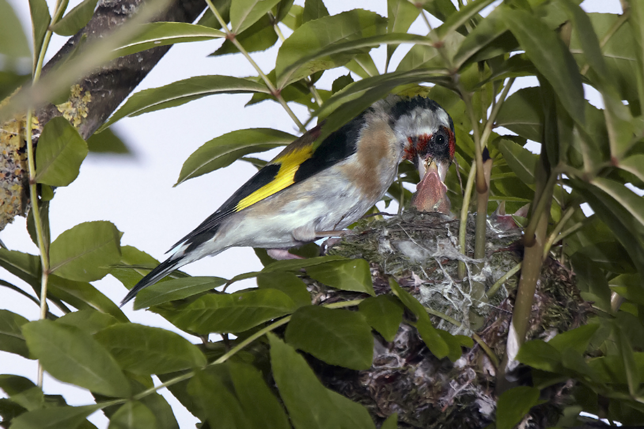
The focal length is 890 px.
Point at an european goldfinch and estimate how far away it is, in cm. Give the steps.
Position in the image: (322, 183)
Edge pixels: (121, 304), (448, 116)
Span in the image = √((448 − 121)² + (304 − 116)²) = 377 px
Real span ≈ 13.7 cm
Depth = focal length × real span ÷ span in the image = 890 × 13.7 ÷ 377 = 32.3 cm
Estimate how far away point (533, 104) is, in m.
0.239
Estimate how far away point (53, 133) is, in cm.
22.3
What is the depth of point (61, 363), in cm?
18.5
